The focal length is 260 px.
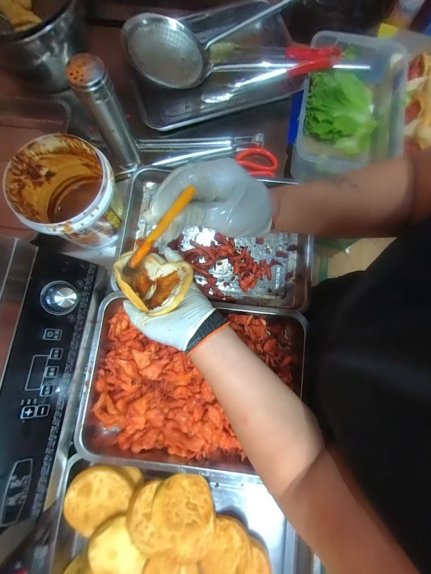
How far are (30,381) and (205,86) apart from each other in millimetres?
703

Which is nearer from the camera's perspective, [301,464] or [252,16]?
[301,464]

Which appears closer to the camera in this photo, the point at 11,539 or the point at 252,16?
the point at 11,539

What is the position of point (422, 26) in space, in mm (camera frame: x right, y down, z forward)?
(1007, -1269, 1271)

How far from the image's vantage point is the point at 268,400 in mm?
300

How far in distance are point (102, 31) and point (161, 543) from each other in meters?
1.10

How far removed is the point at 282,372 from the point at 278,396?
17.9 cm

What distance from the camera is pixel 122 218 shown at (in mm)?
546

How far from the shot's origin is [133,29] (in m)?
0.56

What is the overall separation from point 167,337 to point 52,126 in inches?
24.52

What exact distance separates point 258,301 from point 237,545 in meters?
0.42

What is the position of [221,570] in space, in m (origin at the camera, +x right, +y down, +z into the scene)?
(0.010, 0.474, 0.436)

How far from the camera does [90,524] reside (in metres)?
0.45

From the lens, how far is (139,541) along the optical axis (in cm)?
41.8

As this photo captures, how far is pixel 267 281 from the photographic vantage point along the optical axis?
0.55 m

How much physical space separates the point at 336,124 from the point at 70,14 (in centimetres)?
67.0

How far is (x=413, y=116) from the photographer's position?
2.129 ft

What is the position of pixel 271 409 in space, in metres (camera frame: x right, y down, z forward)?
(0.063, 0.139, 0.295)

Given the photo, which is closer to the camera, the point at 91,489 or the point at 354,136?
the point at 91,489

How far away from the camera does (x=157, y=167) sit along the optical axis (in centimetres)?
56.6

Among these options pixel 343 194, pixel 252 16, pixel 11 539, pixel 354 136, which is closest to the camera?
pixel 343 194

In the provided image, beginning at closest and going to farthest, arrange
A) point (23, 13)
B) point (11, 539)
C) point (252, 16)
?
1. point (11, 539)
2. point (23, 13)
3. point (252, 16)

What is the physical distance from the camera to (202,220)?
0.27 m
